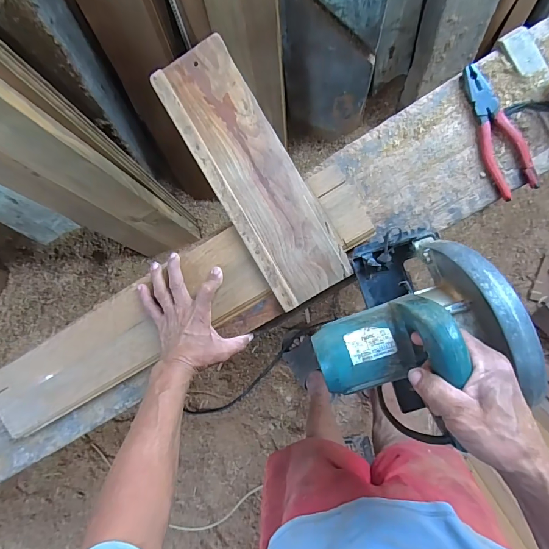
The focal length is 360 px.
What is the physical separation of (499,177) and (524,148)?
0.157ft

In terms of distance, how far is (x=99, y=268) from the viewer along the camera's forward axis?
1.067 m

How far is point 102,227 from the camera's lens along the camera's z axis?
955mm

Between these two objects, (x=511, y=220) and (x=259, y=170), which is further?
(x=511, y=220)

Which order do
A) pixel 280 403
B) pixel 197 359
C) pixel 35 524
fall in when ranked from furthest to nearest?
pixel 35 524 > pixel 280 403 > pixel 197 359

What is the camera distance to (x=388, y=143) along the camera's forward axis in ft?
1.763

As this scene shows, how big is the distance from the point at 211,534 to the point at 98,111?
1360 millimetres

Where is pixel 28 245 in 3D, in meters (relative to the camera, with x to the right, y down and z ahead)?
(-0.723, -0.086, 1.060)

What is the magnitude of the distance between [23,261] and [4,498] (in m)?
1.021

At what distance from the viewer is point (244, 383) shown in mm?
1242

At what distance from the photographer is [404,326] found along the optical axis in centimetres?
40.2

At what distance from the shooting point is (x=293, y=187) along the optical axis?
20.50 inches

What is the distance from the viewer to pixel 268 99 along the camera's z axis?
2.519ft

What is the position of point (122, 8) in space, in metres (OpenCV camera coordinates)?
(-0.244, -0.426, 0.581)

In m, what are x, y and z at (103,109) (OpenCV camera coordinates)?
(-0.341, -0.328, 0.721)

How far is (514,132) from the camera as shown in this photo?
505mm

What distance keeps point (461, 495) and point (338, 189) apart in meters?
0.539

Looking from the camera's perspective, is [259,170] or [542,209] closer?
[259,170]

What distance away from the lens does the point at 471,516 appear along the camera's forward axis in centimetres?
55.5

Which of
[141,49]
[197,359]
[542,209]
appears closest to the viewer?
[197,359]

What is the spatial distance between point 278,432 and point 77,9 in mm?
1218

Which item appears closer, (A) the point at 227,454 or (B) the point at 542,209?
(B) the point at 542,209

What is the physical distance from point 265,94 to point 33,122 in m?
0.426
